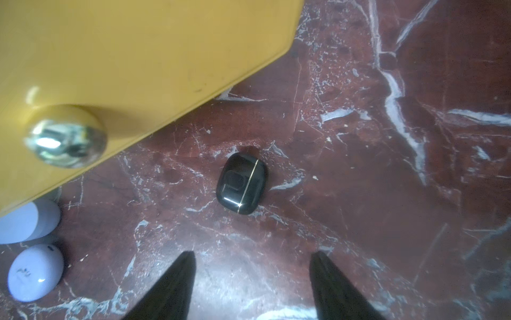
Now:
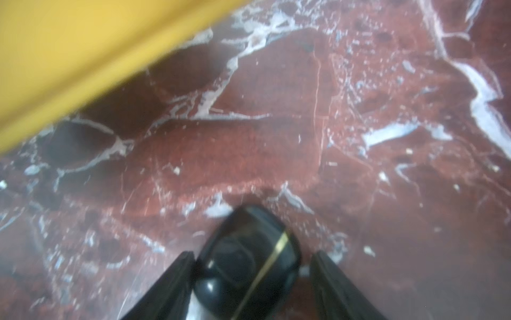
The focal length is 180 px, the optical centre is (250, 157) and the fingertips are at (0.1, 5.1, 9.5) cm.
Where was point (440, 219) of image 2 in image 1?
[355, 162]
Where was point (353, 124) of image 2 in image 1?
[316, 108]
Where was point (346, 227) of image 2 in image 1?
[305, 165]
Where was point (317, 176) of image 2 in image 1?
[292, 137]
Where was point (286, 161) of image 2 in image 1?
[274, 128]
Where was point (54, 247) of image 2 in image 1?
[135, 173]
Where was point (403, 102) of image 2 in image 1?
[347, 95]
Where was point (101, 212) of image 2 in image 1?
[163, 154]
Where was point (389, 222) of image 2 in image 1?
[328, 163]
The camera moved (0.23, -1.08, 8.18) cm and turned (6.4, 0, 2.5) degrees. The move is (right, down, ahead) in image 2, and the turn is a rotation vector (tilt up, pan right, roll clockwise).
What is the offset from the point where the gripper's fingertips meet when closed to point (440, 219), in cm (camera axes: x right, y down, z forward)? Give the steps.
Same point in image 1: (355, 162)
Lens distortion: small
Without the rotation = (355, 162) rotated by (-6.4, 0, -2.5) degrees = (356, 178)
Shift in x = 356 − 440 = -84 px
Pixels from centre = 356 − 250 = 106 px
Depth = (focal length × move right − pixels from centre × move ahead) / shift = (180 × 0.23 − 106 × 8.18) / (-84) = (41.4 − 867.08) / (-84) = -825.68 / (-84) = 9.8 cm
Right of the camera ≈ 10.4 cm
Down from the camera ≈ 3.1 cm
Offset = (right, down, depth) − fingertips = (10.4, 3.1, 9.8) − (0.1, 5.1, 9.5) = (10.3, -2.0, 0.3) cm
Between the fingers? no
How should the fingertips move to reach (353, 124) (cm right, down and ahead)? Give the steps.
Same point in image 1: (316, 108)
Lens distortion: small
Without the rotation = (316, 108) rotated by (-6.4, 0, -2.5) degrees = (313, 126)
Shift in x = 313 − 353 = -40 px
Pixels from centre = 313 − 250 = 63 px
Depth = (focal length × move right − pixels from centre × move ahead) / shift = (180 × 0.23 − 63 × 8.18) / (-40) = (41.4 − 515.34) / (-40) = -473.94 / (-40) = 11.8 cm
Right of the camera ≈ 6.7 cm
Down from the camera ≈ -2.0 cm
Offset = (right, down, depth) − fingertips = (6.7, -2.0, 11.8) − (0.1, 5.1, 9.5) = (6.6, -7.1, 2.3) cm
Between the fingers? no
